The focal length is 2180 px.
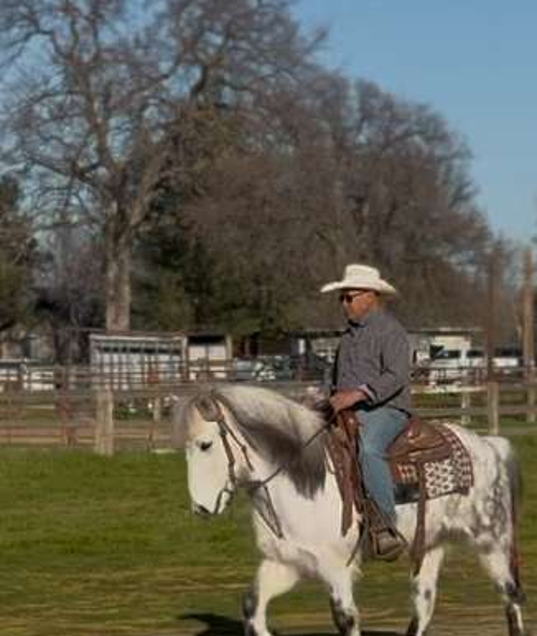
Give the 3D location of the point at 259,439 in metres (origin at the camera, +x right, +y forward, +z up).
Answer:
(-0.05, 11.92, -0.66)

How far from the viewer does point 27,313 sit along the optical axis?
7630 centimetres

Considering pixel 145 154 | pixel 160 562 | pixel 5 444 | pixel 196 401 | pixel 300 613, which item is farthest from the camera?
pixel 145 154

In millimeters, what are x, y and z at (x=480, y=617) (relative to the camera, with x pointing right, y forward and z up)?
(1547, 15889, -2186)

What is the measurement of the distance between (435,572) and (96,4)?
55362 millimetres

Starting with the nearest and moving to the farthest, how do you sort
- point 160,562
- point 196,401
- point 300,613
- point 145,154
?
point 196,401
point 300,613
point 160,562
point 145,154

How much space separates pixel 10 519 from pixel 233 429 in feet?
43.9

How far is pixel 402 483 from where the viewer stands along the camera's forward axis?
1226 cm

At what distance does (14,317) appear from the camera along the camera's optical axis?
75.7m

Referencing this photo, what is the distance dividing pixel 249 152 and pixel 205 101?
2.12 m

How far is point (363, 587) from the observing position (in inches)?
720

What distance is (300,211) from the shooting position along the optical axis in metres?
68.3

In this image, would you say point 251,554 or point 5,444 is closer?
point 251,554

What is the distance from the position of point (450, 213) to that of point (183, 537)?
5026 centimetres

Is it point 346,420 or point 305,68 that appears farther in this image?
point 305,68

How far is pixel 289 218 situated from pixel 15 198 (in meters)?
8.69

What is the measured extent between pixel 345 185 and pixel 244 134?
172 inches

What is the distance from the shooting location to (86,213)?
67.6m

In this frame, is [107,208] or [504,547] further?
[107,208]

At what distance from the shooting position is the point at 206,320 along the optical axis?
7354 cm

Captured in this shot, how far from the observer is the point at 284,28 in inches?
2676

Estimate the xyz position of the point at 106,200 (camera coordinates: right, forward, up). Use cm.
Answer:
(-502, 6772, 365)

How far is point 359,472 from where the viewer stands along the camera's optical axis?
1209 cm
